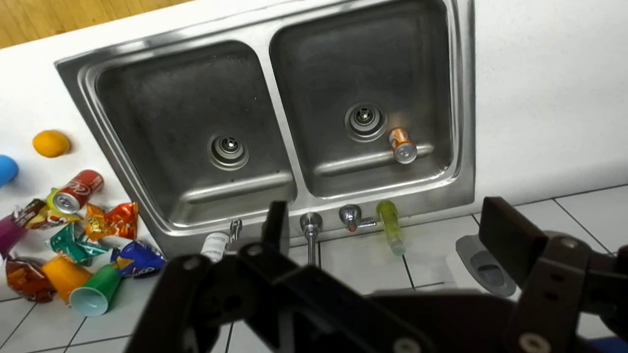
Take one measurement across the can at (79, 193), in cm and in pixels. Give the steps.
True size: about 5.5 cm
Edge pixels: (69, 182), (87, 201)
Size in pixels = sqrt((87 - 69)^2 + (201 - 182)^2) = 26 px
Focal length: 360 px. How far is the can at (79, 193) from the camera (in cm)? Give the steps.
Depth = focal length * true size / size in pixels = 360 * 5.5 / 26 = 76.2 cm
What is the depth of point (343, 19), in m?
0.75
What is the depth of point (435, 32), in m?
0.76
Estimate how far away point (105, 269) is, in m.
0.94
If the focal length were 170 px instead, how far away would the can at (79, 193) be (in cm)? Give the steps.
Depth = focal length * true size / size in pixels = 170 * 5.5 / 26 = 36.0 cm
